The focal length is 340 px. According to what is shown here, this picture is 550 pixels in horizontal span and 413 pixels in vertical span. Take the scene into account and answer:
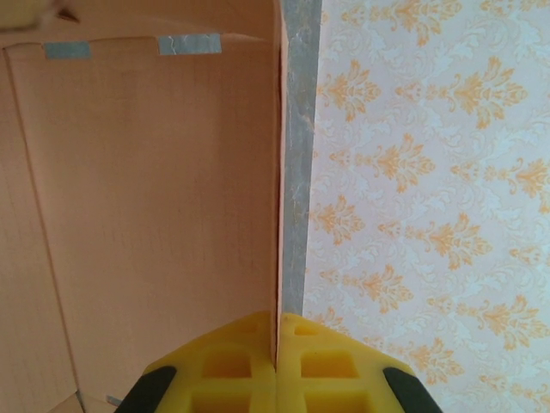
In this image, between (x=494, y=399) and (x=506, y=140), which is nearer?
(x=506, y=140)

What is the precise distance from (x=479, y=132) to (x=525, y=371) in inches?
9.49

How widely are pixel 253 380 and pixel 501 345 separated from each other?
37.7cm

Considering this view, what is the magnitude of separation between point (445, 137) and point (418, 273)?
0.475 ft

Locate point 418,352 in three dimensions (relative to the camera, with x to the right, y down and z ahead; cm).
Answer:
(15.9, 16.9, 38.0)

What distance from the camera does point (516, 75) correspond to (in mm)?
286

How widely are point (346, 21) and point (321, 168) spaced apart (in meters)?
0.15

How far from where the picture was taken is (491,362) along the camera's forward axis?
0.34 m

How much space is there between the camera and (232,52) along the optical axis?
0.11m

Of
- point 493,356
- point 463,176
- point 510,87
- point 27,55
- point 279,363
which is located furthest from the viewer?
point 493,356

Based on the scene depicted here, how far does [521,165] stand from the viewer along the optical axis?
29.8 cm

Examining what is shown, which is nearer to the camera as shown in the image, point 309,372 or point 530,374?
point 309,372

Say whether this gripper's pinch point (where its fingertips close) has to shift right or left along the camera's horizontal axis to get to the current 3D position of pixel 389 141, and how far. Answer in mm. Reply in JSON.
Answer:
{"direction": "right", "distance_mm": 114}

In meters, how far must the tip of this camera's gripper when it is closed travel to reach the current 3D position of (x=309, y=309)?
0.35

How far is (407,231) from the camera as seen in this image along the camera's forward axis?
0.36 meters

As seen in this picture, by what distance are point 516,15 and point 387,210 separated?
0.20 meters

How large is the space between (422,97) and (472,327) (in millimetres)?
241

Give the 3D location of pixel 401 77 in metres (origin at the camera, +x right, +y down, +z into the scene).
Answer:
(0.120, -0.124, 0.326)

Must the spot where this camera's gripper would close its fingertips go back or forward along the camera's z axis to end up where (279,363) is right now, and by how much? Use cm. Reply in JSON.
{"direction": "back", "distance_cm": 2.8}

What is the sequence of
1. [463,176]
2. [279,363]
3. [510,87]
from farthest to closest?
[463,176] → [510,87] → [279,363]

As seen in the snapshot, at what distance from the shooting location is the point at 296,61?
30.7cm

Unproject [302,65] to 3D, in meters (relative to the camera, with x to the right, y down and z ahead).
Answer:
(0.022, -0.131, 0.318)

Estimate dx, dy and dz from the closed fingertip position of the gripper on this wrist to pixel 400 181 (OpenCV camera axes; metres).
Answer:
(0.126, -0.058, 0.255)

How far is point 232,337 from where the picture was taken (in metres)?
0.08

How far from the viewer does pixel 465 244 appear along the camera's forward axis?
333 millimetres

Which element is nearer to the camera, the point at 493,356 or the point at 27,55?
the point at 27,55

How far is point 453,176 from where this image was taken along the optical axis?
0.33 m
